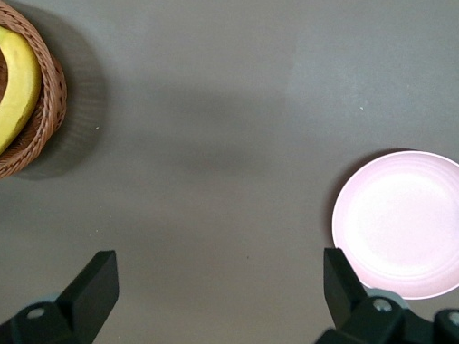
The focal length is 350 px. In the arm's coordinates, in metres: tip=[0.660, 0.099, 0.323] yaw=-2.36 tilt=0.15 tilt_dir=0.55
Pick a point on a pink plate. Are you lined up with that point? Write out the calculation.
Pink plate: pixel (414, 219)
Going straight down, the gripper lands at: (267, 151)
Error right in the picture ~ 0.195 m
Error up in the picture ~ -0.090 m
Picture right, in the arm's axes = (cos(yaw), sin(yaw)) = (cos(-2.36), sin(-2.36)) = (-0.710, -0.704)
Picture up, in the arm's axes = (-sin(yaw), cos(yaw)) = (0.704, -0.710)
Move = error right * picture right + error up * picture up = 0.195 * (-0.710, -0.704) + (-0.090) * (0.704, -0.710) = (-0.202, -0.073) m
Goal = tip + move = (0.660, 0.099) + (-0.202, -0.073) = (0.458, 0.026) m
Length of the move = sqrt((-0.202)**2 + (-0.073)**2) = 0.215 m
Lined up (within 0.02 m)? 0.215 >= 0.02, so no
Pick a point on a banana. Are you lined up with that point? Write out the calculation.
Banana: pixel (13, 112)
Going straight down, the gripper lands at: (267, 151)
Error right in the picture ~ -0.337 m
Error up in the picture ~ 0.061 m
Picture right, in the arm's axes = (cos(yaw), sin(yaw)) = (cos(-2.36), sin(-2.36)) = (-0.710, -0.704)
Picture up, in the arm's axes = (-sin(yaw), cos(yaw)) = (0.704, -0.710)
Move = error right * picture right + error up * picture up = -0.337 * (-0.710, -0.704) + 0.061 * (0.704, -0.710) = (0.282, 0.194) m
Goal = tip + move = (0.660, 0.099) + (0.282, 0.194) = (0.942, 0.293) m
Length of the move = sqrt(0.282**2 + 0.194**2) = 0.342 m
Lined up (within 0.02 m)? 0.342 >= 0.02, so no
